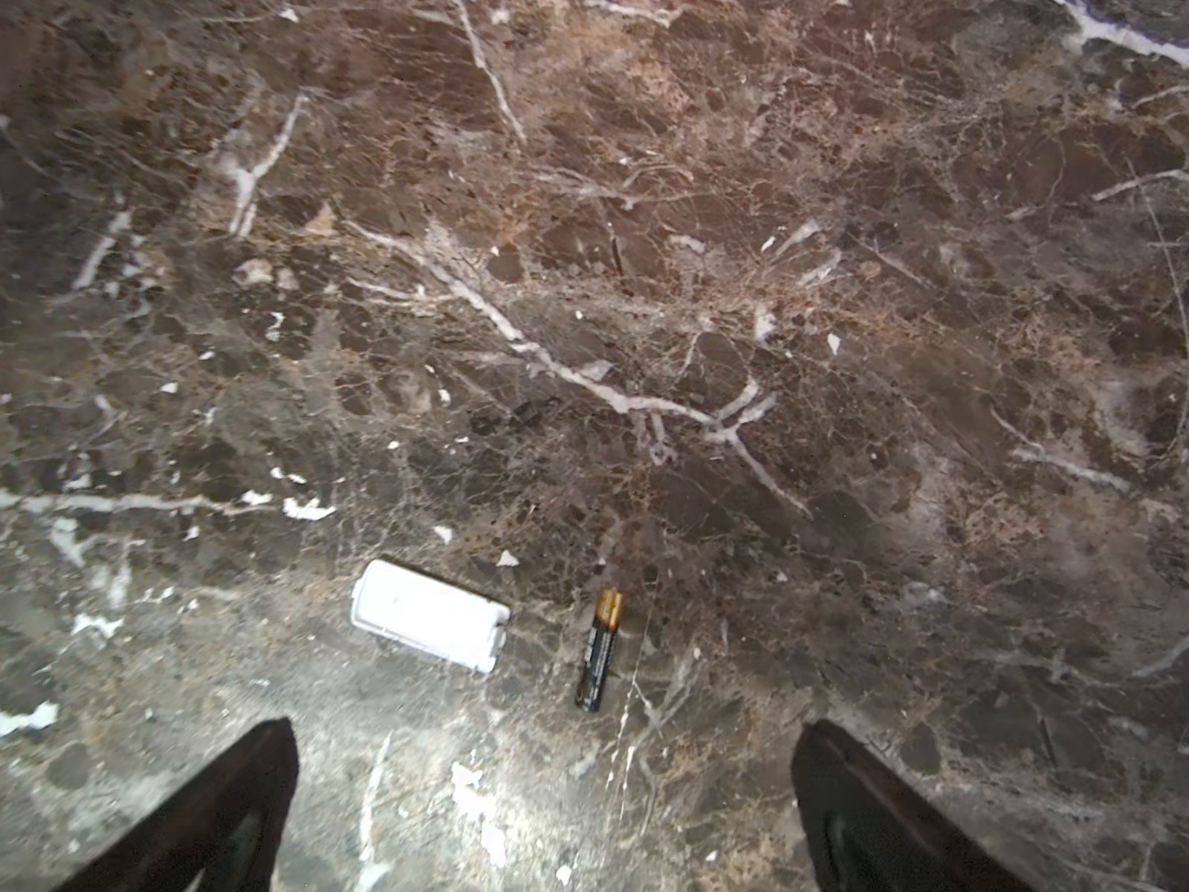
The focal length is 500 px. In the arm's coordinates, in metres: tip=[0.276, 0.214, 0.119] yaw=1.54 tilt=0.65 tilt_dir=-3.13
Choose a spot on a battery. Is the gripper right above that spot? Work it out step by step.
Battery: at (609, 605)
Where the gripper would land: (546, 648)
Error right in the image ≈ 0.026 m
Error up in the image ≈ 0.016 m
Image right, in the arm's axes = (cos(yaw), sin(yaw)) = (cos(1.54), sin(1.54)) = (0.031, 1.000)
Image up, in the arm's axes = (-sin(yaw), cos(yaw)) = (-1.000, 0.031)
Move = error right * image right + error up * image up = 0.026 * (0.031, 1.000) + 0.016 * (-1.000, 0.031) = (-0.015, 0.026) m
Goal = tip + move = (0.276, 0.214) + (-0.015, 0.026) = (0.261, 0.240) m
Distance to move = sqrt((-0.015)^2 + 0.026^2) = 0.030 m
Lined up (within 0.02 m)? 0.030 >= 0.02, so no
